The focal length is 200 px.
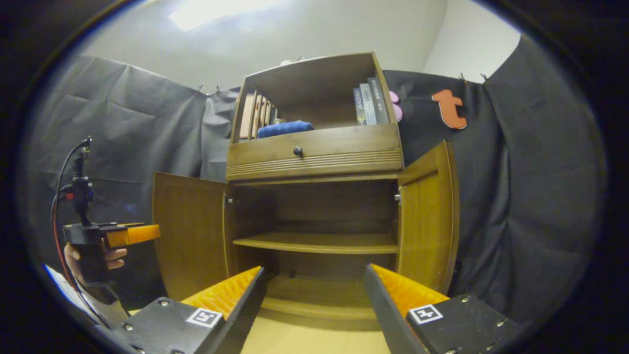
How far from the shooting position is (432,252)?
22.2cm

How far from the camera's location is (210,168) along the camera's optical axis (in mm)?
935

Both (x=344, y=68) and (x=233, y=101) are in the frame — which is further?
(x=233, y=101)

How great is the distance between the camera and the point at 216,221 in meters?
0.550

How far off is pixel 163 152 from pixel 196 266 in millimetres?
665

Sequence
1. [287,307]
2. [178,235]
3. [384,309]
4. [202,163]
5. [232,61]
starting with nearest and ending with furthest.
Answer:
[384,309] → [178,235] → [287,307] → [202,163] → [232,61]

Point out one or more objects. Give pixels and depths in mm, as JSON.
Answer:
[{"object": "brown wooden shoe cabinet", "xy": [315, 155], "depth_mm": 530}]

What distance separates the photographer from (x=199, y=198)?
1.635 ft

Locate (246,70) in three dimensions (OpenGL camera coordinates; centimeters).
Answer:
(-58.2, 106.5, -135.3)

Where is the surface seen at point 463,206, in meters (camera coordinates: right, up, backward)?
(0.721, -0.147, -0.706)

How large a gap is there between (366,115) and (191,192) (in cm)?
64.0

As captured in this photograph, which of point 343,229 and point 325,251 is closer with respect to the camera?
point 325,251

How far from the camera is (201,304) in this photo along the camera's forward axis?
7.2cm

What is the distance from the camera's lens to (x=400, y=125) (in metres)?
0.878

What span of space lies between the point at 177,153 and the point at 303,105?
75.9 centimetres

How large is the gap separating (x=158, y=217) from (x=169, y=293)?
0.785 feet

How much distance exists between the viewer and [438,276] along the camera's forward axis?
180mm

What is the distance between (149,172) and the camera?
0.647 m
